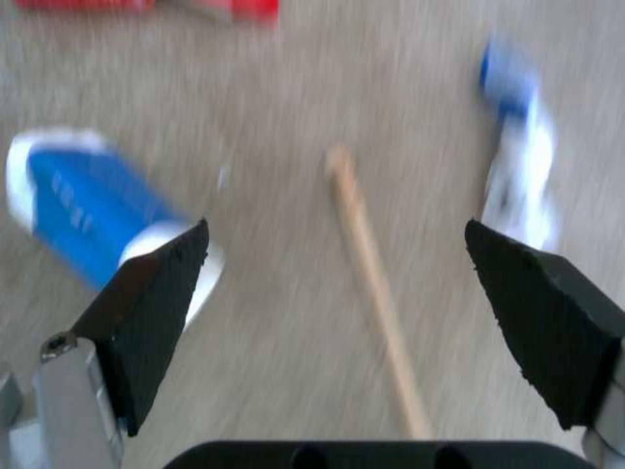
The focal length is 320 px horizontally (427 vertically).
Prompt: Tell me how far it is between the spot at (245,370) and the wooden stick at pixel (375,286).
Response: 0.115 metres

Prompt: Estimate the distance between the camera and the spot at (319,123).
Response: 0.285 metres

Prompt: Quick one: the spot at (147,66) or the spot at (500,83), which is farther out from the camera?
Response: the spot at (500,83)

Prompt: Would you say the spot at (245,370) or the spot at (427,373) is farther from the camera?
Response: the spot at (427,373)

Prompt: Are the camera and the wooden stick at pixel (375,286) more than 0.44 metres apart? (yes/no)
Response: no

